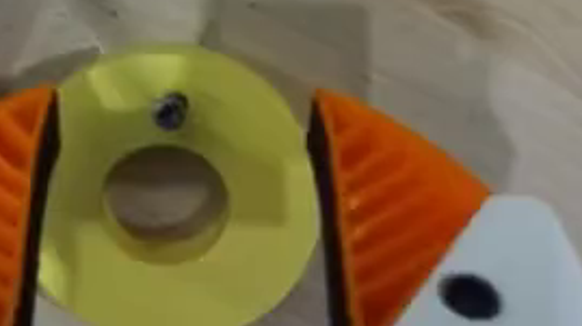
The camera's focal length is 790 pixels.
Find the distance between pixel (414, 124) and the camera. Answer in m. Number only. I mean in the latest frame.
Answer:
0.244
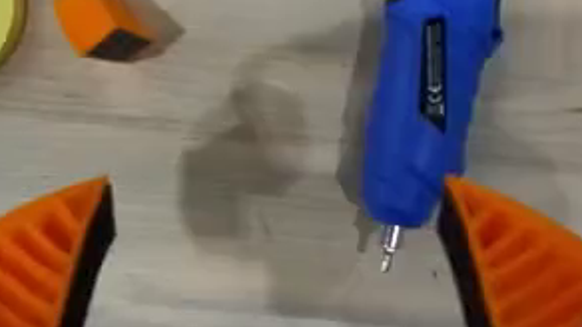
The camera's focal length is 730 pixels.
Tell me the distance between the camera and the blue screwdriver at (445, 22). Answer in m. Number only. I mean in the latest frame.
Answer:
0.330
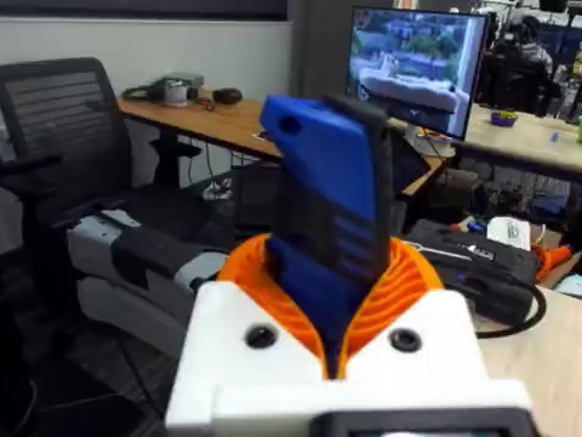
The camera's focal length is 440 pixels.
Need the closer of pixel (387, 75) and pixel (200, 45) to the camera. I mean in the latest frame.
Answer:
pixel (387, 75)
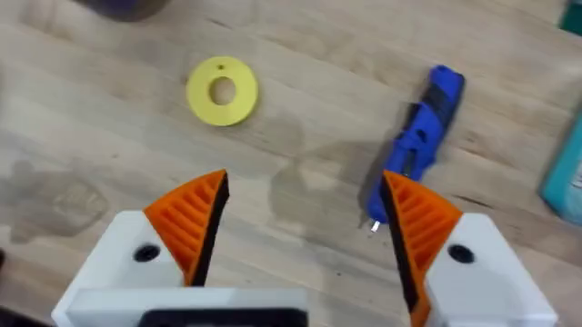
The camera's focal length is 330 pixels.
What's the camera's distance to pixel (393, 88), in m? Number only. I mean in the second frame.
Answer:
0.337
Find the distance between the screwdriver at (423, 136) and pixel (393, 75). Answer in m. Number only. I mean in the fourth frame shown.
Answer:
0.091
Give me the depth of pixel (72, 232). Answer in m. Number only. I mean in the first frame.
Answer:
0.226
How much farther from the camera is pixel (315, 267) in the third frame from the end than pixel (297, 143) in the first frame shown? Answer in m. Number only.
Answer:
0.158
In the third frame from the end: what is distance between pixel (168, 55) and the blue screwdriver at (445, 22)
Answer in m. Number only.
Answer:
0.138
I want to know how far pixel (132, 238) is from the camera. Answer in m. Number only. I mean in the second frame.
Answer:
0.380
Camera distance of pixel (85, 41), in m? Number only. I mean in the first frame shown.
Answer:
0.225
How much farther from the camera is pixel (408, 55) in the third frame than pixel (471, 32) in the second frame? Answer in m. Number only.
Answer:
0.997
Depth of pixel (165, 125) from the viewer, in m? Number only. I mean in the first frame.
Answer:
0.219
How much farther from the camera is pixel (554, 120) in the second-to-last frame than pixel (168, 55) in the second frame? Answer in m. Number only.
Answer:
2.010
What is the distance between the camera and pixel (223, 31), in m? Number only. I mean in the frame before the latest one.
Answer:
2.447
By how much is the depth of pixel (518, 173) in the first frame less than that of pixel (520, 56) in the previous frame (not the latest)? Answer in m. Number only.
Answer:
3.285
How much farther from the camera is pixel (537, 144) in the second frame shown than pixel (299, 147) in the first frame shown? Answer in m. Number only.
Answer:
0.154
